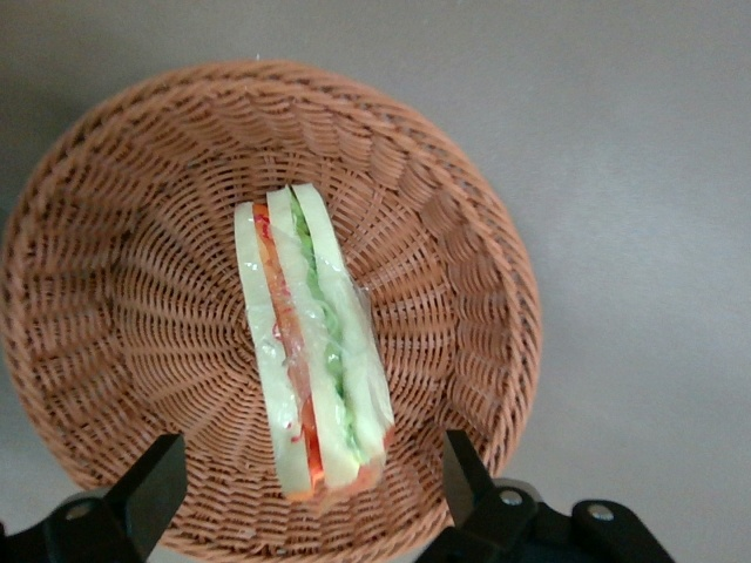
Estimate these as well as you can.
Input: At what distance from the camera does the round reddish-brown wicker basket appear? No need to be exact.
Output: Roughly 288 millimeters from the viewpoint.
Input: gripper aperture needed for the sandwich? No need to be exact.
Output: roughly 52 millimeters
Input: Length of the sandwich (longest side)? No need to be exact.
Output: That's around 148 millimeters.
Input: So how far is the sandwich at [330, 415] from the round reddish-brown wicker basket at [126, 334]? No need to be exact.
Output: Straight line: 180 millimeters.
